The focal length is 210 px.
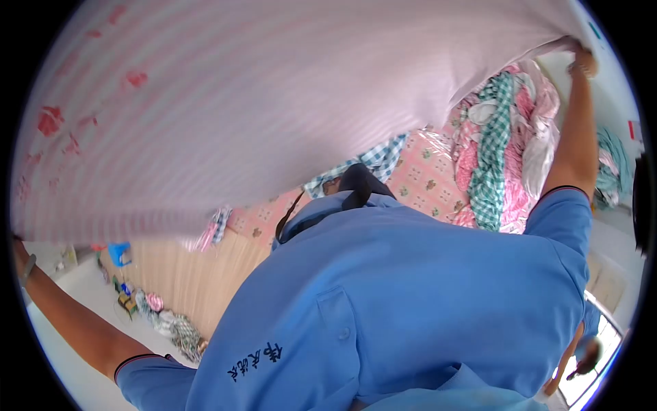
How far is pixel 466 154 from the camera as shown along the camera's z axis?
116.7 cm

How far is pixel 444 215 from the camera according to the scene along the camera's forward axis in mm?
1333

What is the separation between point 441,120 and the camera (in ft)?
2.24

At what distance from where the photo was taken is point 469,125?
113.2 centimetres

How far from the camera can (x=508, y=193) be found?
1.16 metres

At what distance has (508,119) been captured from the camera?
2.922 feet

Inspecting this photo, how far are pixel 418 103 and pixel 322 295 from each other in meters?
0.64

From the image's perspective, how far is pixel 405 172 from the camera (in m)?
1.27

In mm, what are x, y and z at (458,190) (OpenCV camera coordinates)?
(890, -110, 1268)

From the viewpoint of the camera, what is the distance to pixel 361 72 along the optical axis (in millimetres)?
358

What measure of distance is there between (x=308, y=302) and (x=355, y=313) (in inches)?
1.76

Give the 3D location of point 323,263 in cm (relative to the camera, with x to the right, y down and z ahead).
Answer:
(-0.7, 5.8, 20.6)

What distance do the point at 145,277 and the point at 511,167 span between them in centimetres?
381.2

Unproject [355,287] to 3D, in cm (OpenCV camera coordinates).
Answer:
(2.2, 7.3, 17.9)

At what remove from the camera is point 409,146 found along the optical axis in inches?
48.38
